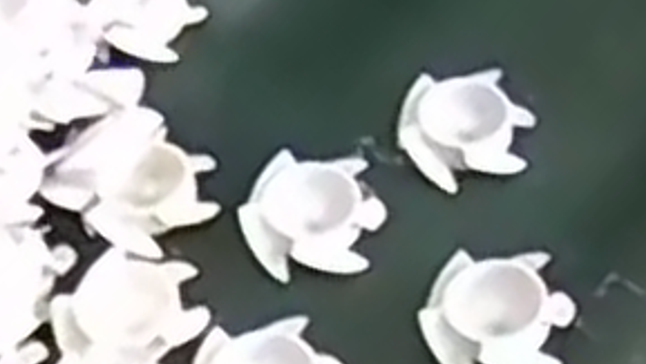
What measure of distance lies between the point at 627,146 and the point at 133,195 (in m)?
0.152

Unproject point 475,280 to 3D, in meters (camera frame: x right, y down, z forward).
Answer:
(0.042, 0.027, 0.426)

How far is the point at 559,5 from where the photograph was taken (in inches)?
20.17

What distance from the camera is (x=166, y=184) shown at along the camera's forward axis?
18.43 inches

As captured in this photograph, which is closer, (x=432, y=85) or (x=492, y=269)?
(x=492, y=269)

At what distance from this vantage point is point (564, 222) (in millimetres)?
451

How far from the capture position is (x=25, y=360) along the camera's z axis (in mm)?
427

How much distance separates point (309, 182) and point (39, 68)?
96 mm

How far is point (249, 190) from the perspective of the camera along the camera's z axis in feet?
1.507

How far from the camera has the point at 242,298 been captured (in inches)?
17.54

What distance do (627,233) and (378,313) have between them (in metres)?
0.077

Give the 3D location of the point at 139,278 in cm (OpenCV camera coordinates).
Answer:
(-5.3, 2.8, 45.0)

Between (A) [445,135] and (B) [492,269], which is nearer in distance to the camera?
(B) [492,269]

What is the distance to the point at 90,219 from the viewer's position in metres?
0.461

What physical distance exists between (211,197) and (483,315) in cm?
9.6

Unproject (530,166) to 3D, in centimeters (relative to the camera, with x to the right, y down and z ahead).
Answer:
(6.3, -0.5, 46.4)

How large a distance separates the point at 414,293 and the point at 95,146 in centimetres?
10.7

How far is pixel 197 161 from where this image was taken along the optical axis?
46.6 centimetres

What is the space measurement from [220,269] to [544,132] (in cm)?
10.7

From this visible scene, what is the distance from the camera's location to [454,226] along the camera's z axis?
45.3cm
